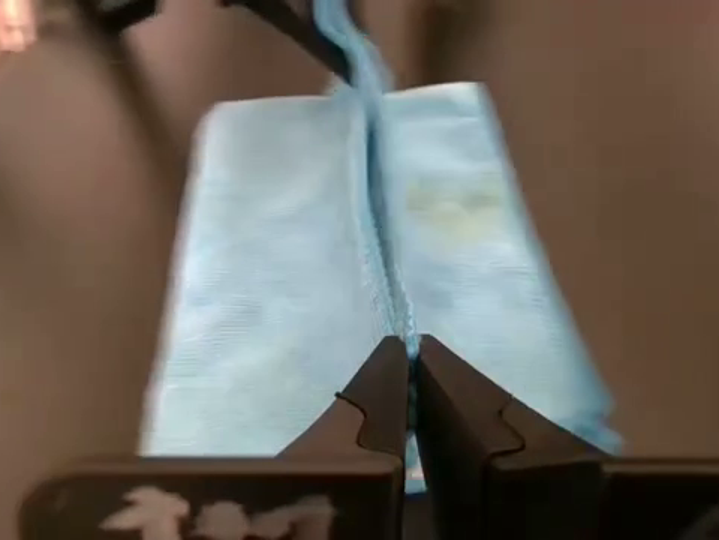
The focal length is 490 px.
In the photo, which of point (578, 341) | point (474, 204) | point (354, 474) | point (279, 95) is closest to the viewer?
point (354, 474)

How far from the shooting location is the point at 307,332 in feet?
0.598

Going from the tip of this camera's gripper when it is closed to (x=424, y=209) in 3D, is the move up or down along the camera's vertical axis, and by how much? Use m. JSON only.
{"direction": "up", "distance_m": 0.045}

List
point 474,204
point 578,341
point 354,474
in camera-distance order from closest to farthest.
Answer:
point 354,474 → point 578,341 → point 474,204

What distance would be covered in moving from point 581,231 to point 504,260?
0.038 metres

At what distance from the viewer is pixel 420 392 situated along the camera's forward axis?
0.287 feet

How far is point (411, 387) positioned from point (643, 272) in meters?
0.144

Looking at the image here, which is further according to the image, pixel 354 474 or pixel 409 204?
pixel 409 204

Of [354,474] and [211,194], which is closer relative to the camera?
[354,474]

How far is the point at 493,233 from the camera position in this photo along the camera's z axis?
0.198 m

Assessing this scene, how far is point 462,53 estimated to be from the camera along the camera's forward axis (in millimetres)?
283

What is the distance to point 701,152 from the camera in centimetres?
21.4

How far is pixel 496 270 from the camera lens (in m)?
0.187

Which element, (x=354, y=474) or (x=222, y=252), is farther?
(x=222, y=252)

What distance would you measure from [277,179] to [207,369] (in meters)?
0.099

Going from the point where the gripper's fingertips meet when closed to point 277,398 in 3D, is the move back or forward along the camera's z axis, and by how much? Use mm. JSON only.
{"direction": "forward", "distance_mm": 59}

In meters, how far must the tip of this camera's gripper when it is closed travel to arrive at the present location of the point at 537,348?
0.078

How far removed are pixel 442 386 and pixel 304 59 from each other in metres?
0.274

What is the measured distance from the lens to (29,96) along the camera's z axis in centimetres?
32.9

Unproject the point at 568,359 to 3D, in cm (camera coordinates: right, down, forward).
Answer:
(7.2, 3.1, 16.6)

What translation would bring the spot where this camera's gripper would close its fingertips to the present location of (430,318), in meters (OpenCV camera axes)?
(0.015, -0.001, 0.067)

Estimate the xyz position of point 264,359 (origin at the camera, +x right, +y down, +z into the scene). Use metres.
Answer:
(-0.035, 0.033, 0.179)

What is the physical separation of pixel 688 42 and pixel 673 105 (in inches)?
2.19

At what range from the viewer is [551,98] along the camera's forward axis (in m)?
0.249

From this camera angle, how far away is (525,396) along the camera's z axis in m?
0.159

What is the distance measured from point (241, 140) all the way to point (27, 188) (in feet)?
0.416

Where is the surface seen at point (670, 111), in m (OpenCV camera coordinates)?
(0.149, -0.076, 0.231)
